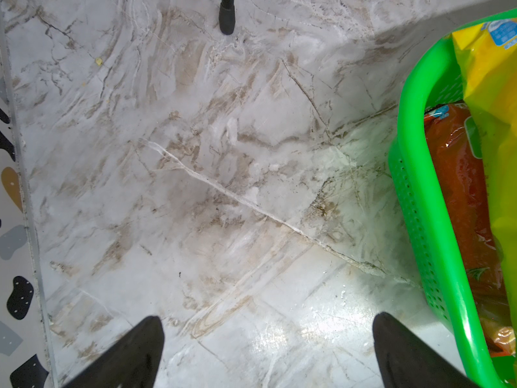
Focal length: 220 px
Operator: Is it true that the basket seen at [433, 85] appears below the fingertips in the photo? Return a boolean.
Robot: False.
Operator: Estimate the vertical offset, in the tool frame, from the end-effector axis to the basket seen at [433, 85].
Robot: Just 3.4 inches up.
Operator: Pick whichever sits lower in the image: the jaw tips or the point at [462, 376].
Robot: In the image, the point at [462, 376] appears lower than the jaw tips.
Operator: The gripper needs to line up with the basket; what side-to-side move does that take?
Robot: About 4.5 inches right, I think.
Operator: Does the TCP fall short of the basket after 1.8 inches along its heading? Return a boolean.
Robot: true
